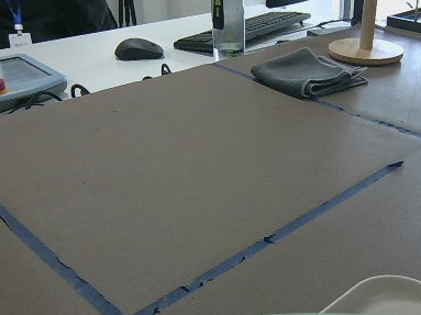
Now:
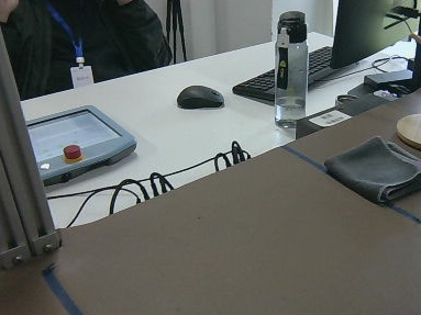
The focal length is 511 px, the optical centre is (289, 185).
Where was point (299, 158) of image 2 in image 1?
[226, 71]
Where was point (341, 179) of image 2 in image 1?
[266, 82]
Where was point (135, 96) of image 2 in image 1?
[72, 51]
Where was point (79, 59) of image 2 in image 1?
[17, 27]
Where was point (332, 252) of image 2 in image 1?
[248, 131]
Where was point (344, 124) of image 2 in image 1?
[276, 48]
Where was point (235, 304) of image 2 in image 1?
[140, 168]
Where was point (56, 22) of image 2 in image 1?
out of view
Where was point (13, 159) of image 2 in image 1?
out of view
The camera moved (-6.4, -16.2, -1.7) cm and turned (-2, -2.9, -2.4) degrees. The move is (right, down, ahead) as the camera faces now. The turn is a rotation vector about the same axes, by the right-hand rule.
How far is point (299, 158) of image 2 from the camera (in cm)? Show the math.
Match in image 1: (226, 71)
Lens distortion: small
With the camera's turn undone = (226, 71) rotated by (2, 2.9, 2.4) degrees = (257, 51)
Shift in y = 51 - 158 = -107 px
Pixels from centre = 51 - 185 = -134 px
Depth = (focal length · move down - pixels from centre · move ahead) / shift = (511 · (-16.2) - (-134) · (-1.7)) / (-107) = (-8278.2 - 227.8) / (-107) = -8506 / (-107) = 79.5 cm
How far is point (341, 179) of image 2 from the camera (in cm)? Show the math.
Match in image 1: (266, 82)
Lens distortion: small
With the camera's turn undone = (266, 82) rotated by (2, 2.9, 2.4) degrees = (297, 63)
Shift in y = 63 - 179 = -116 px
Pixels from centre = 63 - 185 = -122 px
Depth = (focal length · move down - pixels from centre · move ahead) / shift = (511 · (-16.2) - (-122) · (-1.7)) / (-116) = (-8278.2 - 207.4) / (-116) = -8485.6 / (-116) = 73.2 cm
